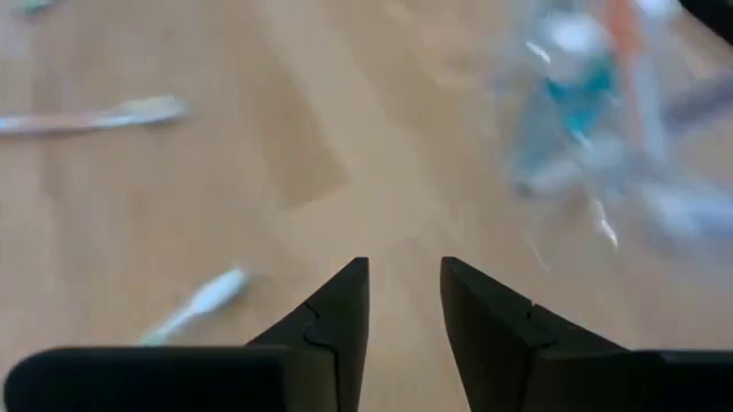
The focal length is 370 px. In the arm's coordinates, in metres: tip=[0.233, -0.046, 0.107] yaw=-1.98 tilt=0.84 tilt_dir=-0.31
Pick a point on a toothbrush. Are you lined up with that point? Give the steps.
Toothbrush: at (218, 292)
Going straight down, the gripper lands at: (408, 329)
Offset right in the image: about -0.109 m
Offset up in the image: about 0.019 m
Image right, in the arm's axes = (cos(yaw), sin(yaw)) = (cos(-1.98), sin(-1.98)) = (-0.398, -0.917)
Image up, in the arm's axes = (-sin(yaw), cos(yaw)) = (0.917, -0.398)
Move = offset right * image right + offset up * image up = -0.109 * (-0.398, -0.917) + 0.019 * (0.917, -0.398) = (0.061, 0.092) m
Goal = tip + move = (0.233, -0.046) + (0.061, 0.092) = (0.294, 0.046) m
Distance to move = sqrt(0.061^2 + 0.092^2) = 0.110 m
Lined up (within 0.02 m)? 0.110 >= 0.02, so no
